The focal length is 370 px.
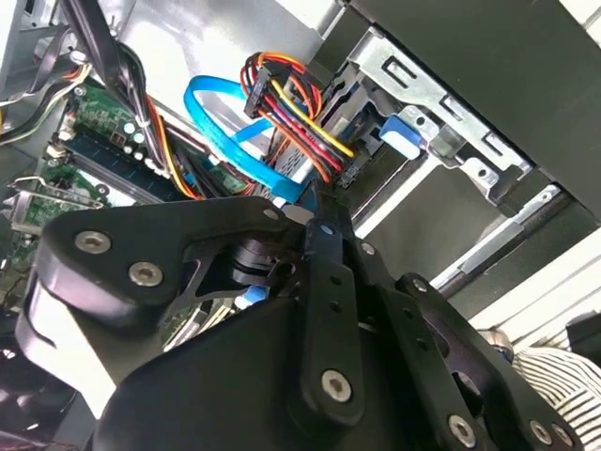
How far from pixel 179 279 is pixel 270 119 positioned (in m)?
0.097

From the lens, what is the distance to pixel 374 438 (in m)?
0.066

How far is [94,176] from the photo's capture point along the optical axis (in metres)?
0.303

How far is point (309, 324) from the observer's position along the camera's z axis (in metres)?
0.073

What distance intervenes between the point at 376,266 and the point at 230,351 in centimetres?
6.2

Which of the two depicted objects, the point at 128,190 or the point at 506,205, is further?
the point at 128,190

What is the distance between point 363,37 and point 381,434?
11.0cm

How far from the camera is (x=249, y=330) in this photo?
74 mm

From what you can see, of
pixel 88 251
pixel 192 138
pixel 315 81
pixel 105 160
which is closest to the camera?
pixel 88 251

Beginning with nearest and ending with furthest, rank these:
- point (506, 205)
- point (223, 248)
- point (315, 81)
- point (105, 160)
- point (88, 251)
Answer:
point (88, 251)
point (223, 248)
point (315, 81)
point (506, 205)
point (105, 160)

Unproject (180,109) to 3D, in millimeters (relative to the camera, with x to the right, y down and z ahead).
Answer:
(-96, -93, 302)

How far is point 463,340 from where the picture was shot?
10.0 centimetres

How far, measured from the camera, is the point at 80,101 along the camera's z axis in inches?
11.16

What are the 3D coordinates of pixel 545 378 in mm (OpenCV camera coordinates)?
(462, 290, 691)

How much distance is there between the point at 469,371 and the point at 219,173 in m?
0.240

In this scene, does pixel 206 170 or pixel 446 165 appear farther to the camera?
pixel 206 170

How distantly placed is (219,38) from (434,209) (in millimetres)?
196

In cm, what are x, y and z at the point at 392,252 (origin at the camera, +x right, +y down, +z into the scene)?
(6.3, 1.9, 25.4)

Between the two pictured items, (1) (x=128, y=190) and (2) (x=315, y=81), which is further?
(1) (x=128, y=190)

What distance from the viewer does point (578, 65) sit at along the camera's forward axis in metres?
0.115

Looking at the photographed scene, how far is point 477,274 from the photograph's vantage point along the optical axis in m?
0.163

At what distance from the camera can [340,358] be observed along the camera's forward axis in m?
0.069

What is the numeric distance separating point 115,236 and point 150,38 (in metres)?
0.254
